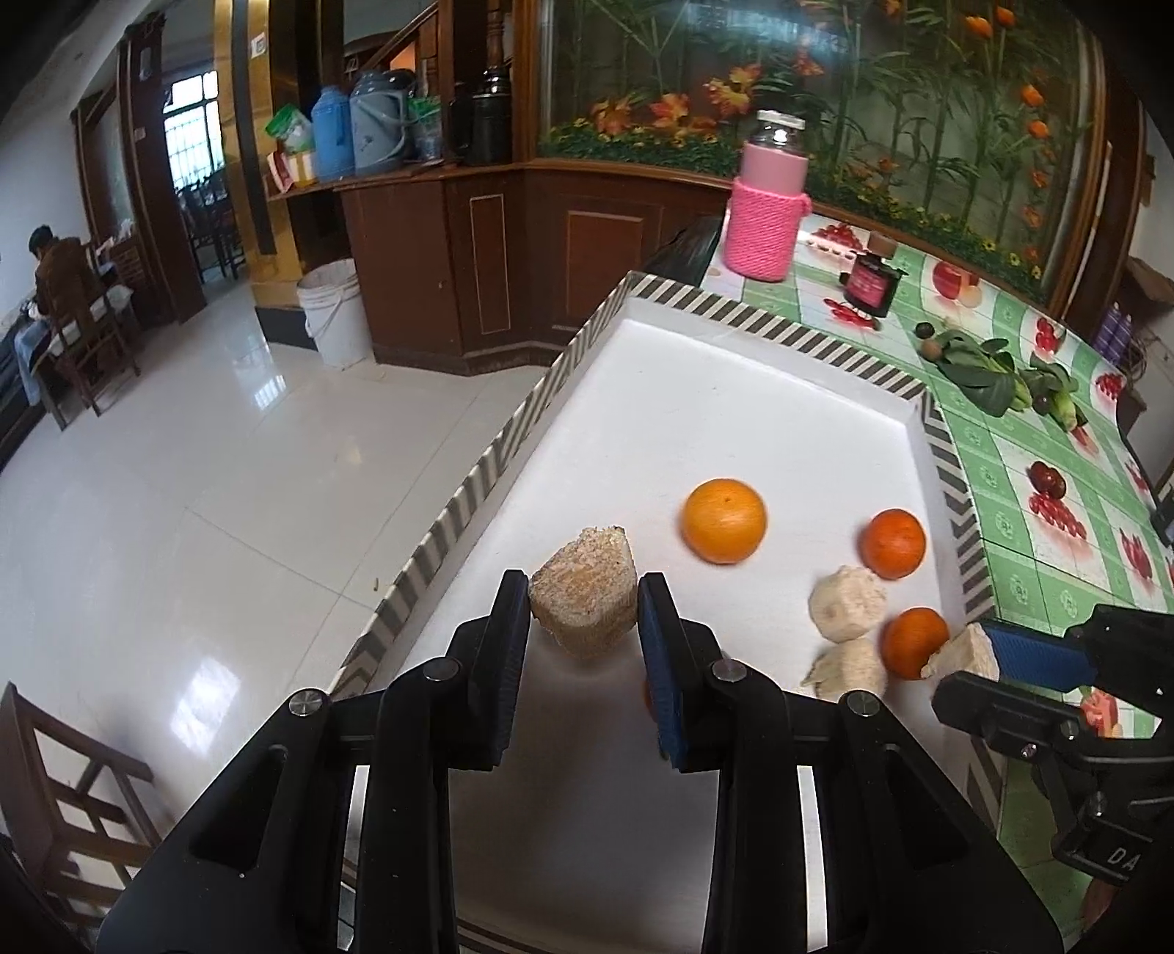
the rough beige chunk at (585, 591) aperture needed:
1.1 inches
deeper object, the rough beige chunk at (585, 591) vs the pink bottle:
the pink bottle
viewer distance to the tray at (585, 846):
4.0 inches
